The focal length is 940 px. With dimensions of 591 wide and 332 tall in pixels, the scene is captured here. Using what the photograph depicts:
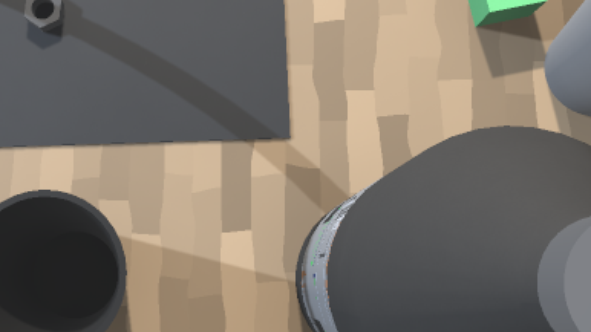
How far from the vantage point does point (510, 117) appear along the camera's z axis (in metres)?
0.516

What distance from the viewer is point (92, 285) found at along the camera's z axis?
485 millimetres

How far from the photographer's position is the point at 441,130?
0.512m

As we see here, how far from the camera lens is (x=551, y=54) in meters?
0.503
